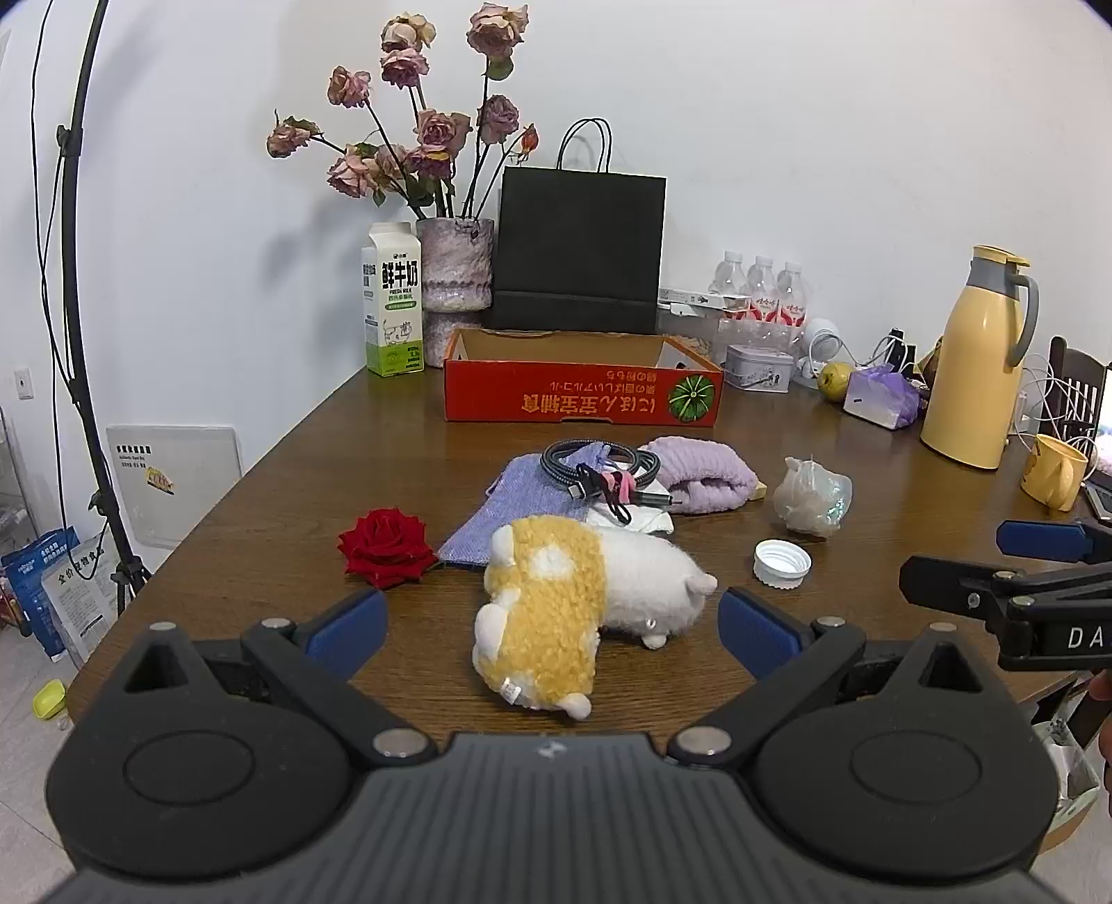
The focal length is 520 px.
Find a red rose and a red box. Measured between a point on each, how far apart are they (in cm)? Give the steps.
Red rose: pixel (383, 547), depth ≈ 29.9 cm
Red box: pixel (546, 377), depth ≈ 56.7 cm
Difference across the image ≈ 17.3 cm
Depth difference = 56.7 - 29.9 = 26.8 cm
Straight-line distance = sqrt(difference across the image^2 + depth difference^2) = sqrt(17.3^2 + 26.8^2) = 31.9 cm
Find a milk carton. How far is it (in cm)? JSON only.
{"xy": [391, 259], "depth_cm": 68.9}
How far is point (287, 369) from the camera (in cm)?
90.5
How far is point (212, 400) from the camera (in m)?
0.918
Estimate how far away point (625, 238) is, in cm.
73.4
